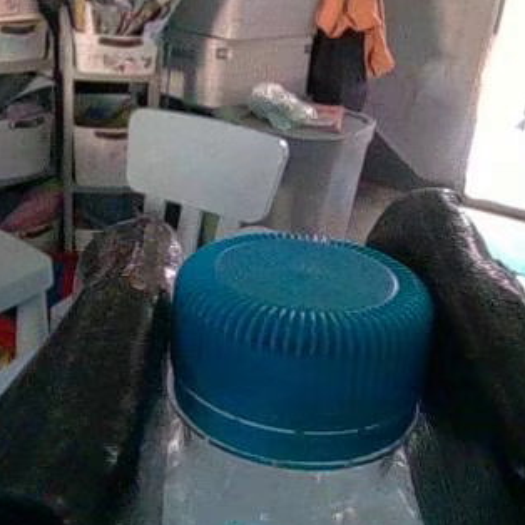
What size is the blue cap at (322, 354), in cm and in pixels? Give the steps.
True size ≈ 2.7 cm
Edge pixels: (174, 335), (423, 368)
Size in pixels = sqrt((423 - 174)^2 + (368 - 335)^2) = 251 px
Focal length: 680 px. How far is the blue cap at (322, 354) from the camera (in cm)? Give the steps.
Depth = focal length * true size / size in pixels = 680 * 2.7 / 251 = 7.3 cm
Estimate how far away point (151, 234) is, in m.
0.091
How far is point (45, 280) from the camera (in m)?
1.053
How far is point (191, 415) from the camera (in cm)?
7.6
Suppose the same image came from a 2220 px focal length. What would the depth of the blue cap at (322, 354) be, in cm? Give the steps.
Depth = focal length * true size / size in pixels = 2220 * 2.7 / 251 = 23.9 cm
